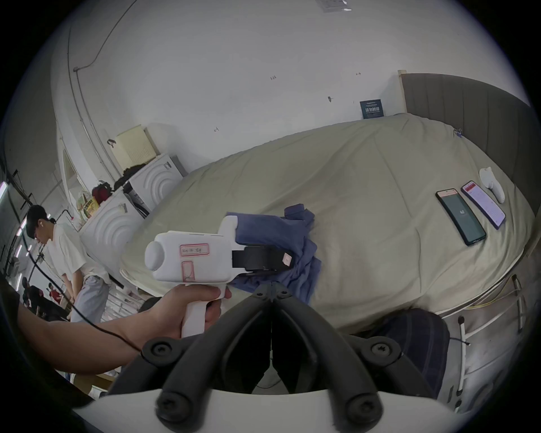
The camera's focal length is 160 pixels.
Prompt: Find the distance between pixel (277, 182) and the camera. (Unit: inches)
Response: 21.9 in

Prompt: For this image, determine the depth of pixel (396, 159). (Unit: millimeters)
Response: 394 mm

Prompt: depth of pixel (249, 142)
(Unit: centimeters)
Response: 128.7 cm

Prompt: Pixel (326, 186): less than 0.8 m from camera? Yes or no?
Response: yes

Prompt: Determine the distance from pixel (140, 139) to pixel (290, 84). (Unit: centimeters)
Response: 160.9 cm

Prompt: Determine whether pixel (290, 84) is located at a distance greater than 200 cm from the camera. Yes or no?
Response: no

